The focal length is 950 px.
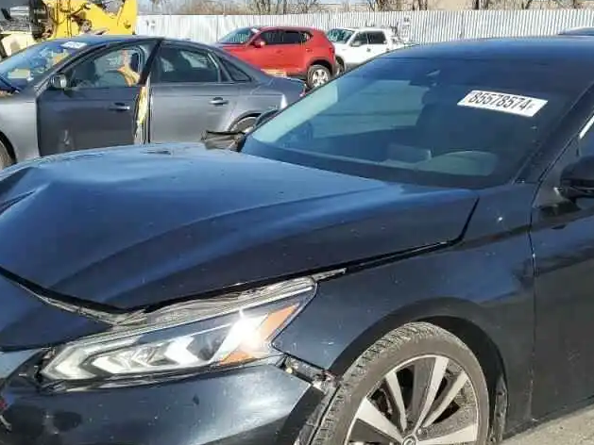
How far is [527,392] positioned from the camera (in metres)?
3.22

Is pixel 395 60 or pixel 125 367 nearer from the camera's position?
pixel 125 367

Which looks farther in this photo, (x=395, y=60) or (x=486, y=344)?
(x=395, y=60)

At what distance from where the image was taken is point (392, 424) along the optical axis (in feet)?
9.43

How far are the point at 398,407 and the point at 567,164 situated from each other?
113 centimetres

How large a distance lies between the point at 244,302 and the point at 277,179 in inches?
34.6

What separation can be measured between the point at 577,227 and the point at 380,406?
1.02 metres

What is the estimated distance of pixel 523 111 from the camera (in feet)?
11.8

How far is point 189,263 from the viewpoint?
107 inches

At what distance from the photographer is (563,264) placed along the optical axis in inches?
128

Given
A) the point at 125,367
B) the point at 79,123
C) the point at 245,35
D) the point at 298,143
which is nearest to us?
the point at 125,367

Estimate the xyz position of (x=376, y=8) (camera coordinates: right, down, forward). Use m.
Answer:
(4.15, -11.04, 49.57)

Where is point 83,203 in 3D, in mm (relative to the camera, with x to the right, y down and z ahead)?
(-699, -60, 3235)

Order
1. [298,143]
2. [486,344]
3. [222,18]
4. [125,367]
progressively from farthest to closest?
[222,18]
[298,143]
[486,344]
[125,367]

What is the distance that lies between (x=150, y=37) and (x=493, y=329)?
7499mm

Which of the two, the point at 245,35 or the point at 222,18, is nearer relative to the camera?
the point at 245,35

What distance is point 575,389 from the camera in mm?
3391

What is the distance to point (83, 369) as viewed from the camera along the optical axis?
8.45 feet

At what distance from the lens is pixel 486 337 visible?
120 inches

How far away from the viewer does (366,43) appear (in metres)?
30.7

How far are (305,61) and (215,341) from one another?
2469 cm

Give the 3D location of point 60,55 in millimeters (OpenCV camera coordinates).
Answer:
(-2247, -1596, 9538)

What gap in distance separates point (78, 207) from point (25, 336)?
0.62 metres
